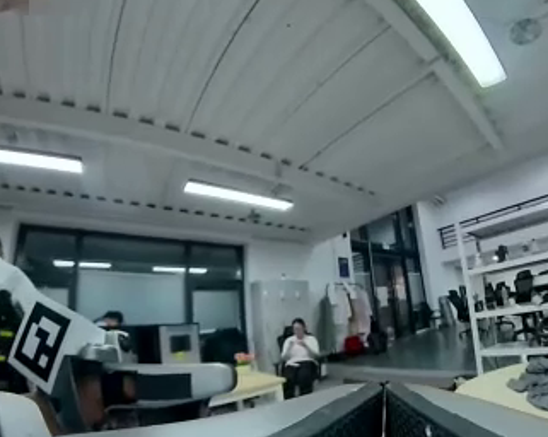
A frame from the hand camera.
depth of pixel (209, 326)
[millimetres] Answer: 4079
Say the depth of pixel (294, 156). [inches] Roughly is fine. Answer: 112
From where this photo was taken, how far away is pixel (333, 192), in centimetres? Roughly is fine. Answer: 321
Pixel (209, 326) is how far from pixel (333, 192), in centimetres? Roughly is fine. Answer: 285
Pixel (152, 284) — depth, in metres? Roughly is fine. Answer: 4.08
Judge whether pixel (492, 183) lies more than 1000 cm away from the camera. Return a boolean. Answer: false
